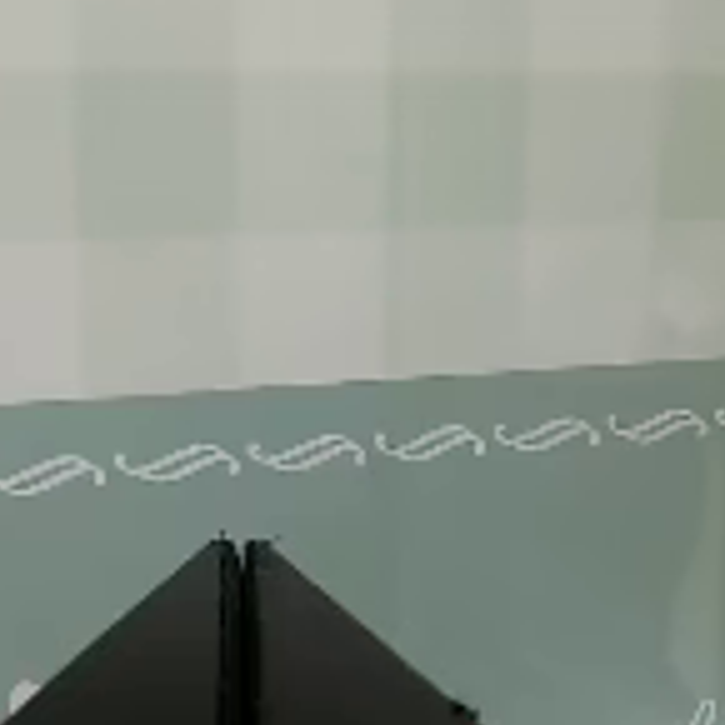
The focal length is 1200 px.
If I'm looking through this camera, how far away is the spot at 427,612? Report lengths in cm. Leave out the unit. 33.5
The spot at 42,207 vs the spot at 557,142: is the first one nearer the camera? Return a boolean. true
Q: distance between the spot at 57,642 and the spot at 427,612? Report lengths in cm. Leave out the unit. 10.2
Checking: how far is the spot at 232,12 from my camera right now? Report lengths in cm. Leave out the unit. 28.7
need distance the spot at 237,362 to the spot at 42,207
Report lengths in cm. Leave out the unit. 6.2
If I drew a straight line from the spot at 407,137 to the spot at 557,142, how long would it be? Report lengths in cm. Leave out the unit. 4.2
Could you estimate how far the spot at 57,642 is from the camera? Report lengths in cm. Leave out the unit. 29.9
